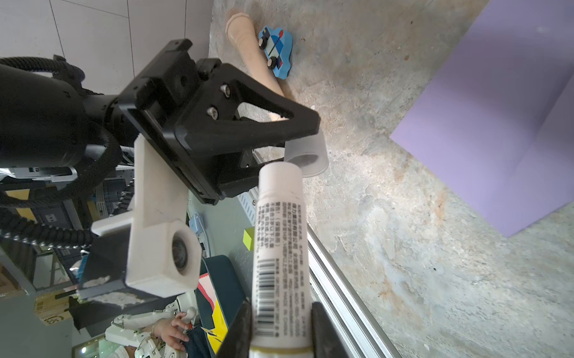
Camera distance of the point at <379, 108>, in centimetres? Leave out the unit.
22.2
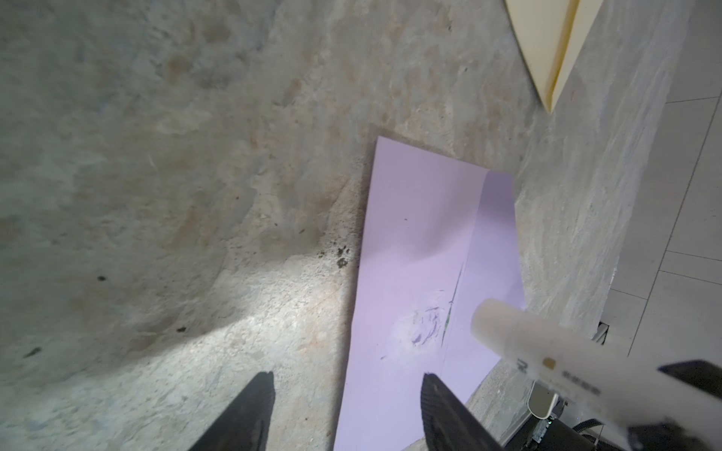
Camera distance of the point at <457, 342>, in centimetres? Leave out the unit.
21.8
